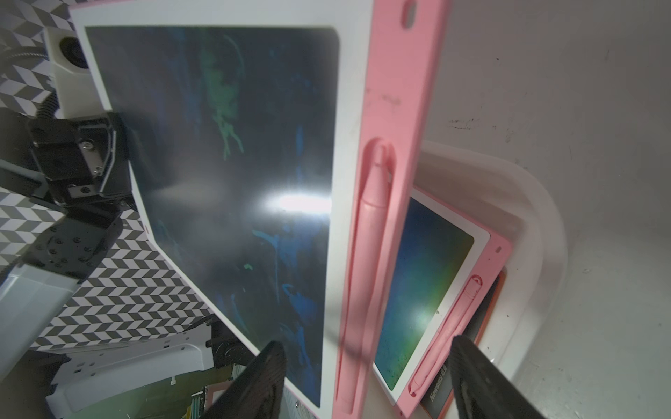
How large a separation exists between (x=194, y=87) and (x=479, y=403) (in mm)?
152

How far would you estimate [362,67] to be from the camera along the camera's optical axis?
0.055m

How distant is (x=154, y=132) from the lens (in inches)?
5.60

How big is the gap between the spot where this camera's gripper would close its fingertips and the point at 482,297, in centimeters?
12.2

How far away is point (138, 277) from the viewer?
543mm

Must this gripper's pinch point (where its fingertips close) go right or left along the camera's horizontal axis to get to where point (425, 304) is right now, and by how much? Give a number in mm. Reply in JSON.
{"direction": "right", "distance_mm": 68}

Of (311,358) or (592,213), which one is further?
(592,213)

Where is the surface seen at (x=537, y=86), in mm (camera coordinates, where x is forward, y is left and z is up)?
(181, -150, 92)

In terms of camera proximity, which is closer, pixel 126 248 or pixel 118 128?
pixel 118 128

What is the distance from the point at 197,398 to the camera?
0.215ft

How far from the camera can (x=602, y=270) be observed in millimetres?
140

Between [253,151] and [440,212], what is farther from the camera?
[440,212]

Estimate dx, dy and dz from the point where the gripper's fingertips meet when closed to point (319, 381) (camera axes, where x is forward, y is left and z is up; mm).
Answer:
(24, 12, -28)

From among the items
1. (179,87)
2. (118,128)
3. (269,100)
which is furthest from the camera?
(118,128)

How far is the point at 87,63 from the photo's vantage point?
178mm

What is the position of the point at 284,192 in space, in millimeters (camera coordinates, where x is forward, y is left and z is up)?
(87, 22, 8)

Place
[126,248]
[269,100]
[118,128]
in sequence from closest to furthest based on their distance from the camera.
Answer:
[269,100], [118,128], [126,248]

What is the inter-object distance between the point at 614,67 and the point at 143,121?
29.9 cm

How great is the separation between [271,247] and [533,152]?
0.649ft

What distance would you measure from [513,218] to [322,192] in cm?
17.2

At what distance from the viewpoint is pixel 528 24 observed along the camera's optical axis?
19.3 cm

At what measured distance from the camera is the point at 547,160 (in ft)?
0.554

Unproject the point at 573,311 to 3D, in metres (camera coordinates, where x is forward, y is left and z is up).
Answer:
(0.147, -0.145, -0.057)

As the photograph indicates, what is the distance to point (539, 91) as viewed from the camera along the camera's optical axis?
179 millimetres

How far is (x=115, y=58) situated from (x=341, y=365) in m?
0.209

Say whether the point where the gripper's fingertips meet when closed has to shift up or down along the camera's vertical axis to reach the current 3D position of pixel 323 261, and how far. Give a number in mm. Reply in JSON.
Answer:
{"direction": "up", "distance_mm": 34}

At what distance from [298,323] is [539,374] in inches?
6.46
